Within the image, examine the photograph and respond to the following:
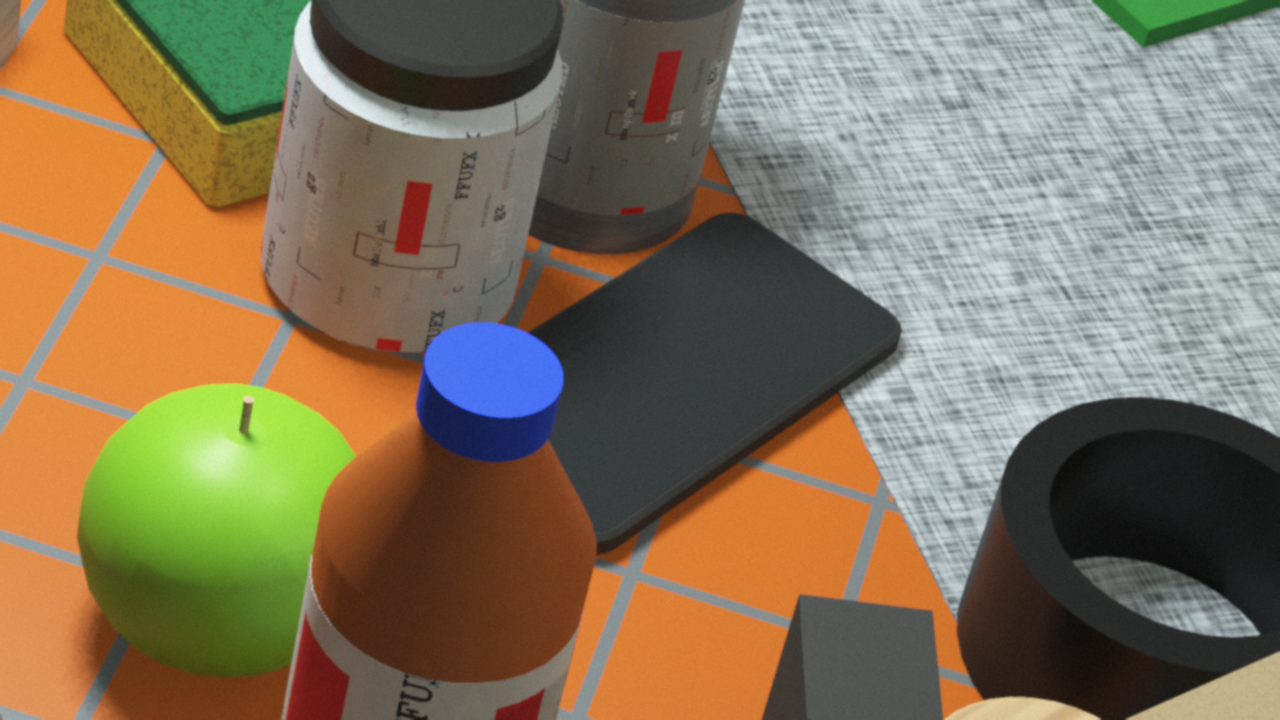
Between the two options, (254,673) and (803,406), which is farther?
(803,406)

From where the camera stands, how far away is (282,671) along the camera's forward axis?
3.184 ft

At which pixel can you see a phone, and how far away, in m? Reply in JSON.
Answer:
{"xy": [699, 366], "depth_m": 1.074}

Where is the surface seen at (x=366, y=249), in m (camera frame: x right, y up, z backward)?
(-0.073, 0.030, -1.037)

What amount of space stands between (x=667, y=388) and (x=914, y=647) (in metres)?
0.145

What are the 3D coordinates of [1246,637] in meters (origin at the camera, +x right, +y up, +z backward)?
(0.153, -0.070, -0.973)

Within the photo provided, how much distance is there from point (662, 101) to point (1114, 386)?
156mm

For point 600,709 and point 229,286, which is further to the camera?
point 229,286

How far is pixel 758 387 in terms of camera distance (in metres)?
1.072

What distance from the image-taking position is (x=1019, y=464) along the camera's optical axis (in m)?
1.007

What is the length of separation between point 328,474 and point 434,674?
0.106 m

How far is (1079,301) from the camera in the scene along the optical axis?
3.741 feet

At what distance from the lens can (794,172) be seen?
116.1cm

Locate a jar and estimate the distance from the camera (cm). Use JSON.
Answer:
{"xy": [409, 164], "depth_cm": 101.6}

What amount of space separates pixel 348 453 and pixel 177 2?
210mm

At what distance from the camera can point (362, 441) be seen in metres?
1.039

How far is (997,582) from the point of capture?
994mm

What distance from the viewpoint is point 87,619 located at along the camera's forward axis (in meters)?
0.971

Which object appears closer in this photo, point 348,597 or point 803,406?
point 348,597
